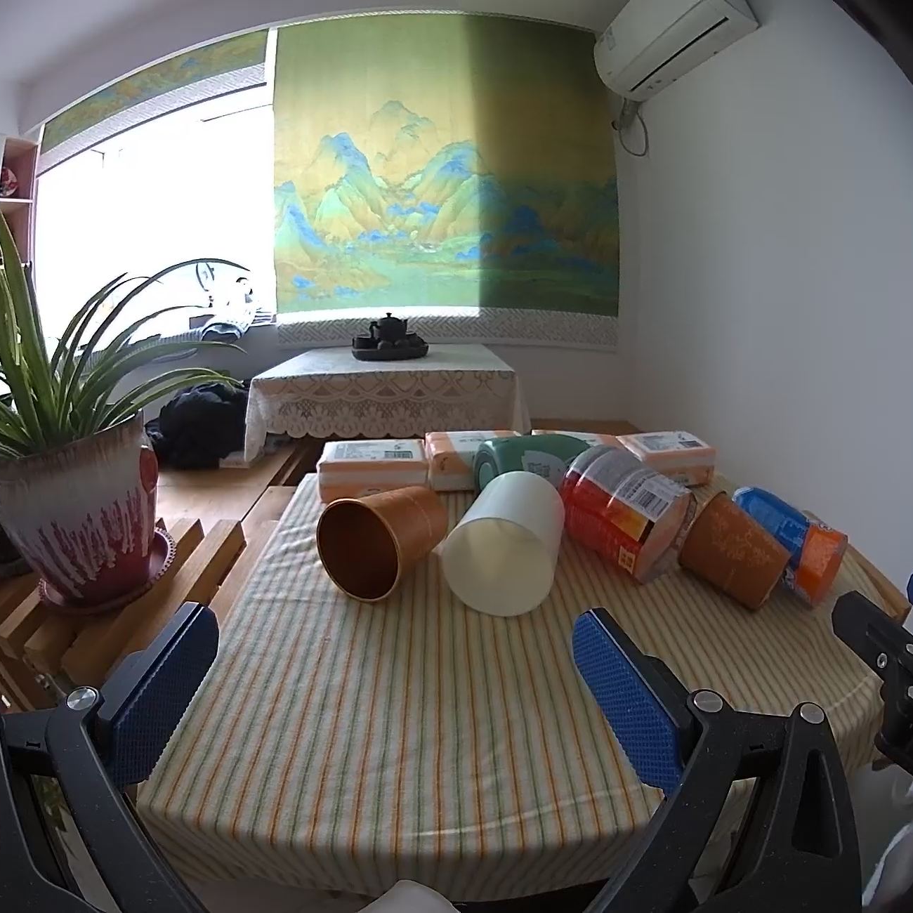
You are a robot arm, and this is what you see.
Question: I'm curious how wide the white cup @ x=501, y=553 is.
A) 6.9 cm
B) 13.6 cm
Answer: A)

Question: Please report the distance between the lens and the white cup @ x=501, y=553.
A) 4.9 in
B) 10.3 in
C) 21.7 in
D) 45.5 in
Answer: B)

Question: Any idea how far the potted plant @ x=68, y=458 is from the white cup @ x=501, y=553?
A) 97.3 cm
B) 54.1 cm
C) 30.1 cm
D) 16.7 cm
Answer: C)

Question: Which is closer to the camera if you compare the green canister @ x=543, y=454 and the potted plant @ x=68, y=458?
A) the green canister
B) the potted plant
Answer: B)

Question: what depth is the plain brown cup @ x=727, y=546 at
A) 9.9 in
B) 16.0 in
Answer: A)

